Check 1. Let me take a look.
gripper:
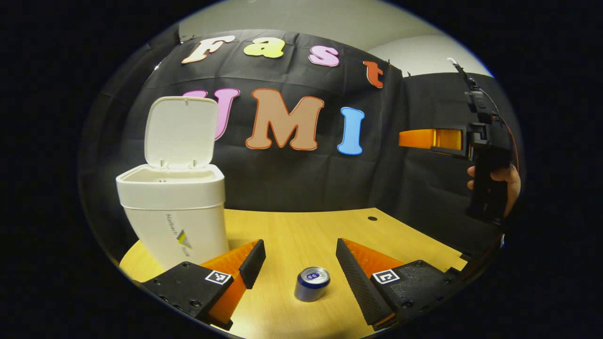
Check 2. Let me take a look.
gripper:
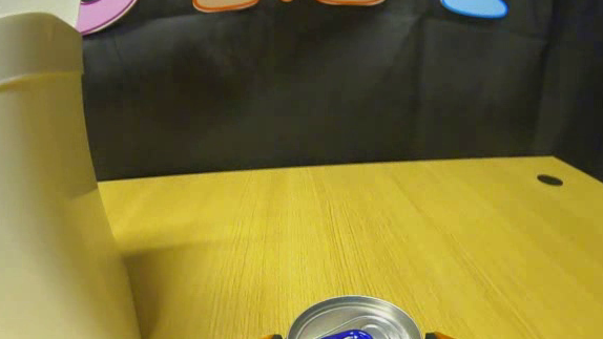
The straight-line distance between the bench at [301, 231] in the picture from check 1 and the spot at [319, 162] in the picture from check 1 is 36.6 cm.
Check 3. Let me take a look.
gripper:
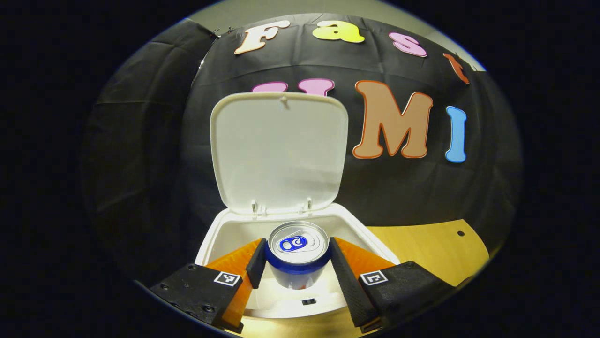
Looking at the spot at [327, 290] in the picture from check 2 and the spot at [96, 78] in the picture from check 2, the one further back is the spot at [96, 78] in the picture from check 2.
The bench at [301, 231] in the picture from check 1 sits 54.1 cm from the camera.
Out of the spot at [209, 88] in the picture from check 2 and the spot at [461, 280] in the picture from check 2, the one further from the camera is the spot at [209, 88] in the picture from check 2.
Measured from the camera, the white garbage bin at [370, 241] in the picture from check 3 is 14.7 cm away.
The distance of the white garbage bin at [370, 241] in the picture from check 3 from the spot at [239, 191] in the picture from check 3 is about 19.2 cm.
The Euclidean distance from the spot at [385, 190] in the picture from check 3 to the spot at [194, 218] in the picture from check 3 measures 101.9 cm.
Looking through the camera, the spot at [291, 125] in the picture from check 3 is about 18.0 cm away.
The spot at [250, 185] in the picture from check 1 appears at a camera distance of 65.6 cm.
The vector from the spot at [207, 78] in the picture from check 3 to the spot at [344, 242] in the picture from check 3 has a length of 89.5 cm.
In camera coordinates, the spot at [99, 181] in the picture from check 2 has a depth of 63.3 cm.
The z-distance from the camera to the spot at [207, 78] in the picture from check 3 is 50.6 cm.
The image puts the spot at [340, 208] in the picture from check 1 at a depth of 79.8 cm.
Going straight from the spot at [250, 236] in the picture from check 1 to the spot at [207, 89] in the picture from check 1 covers 74.1 cm.
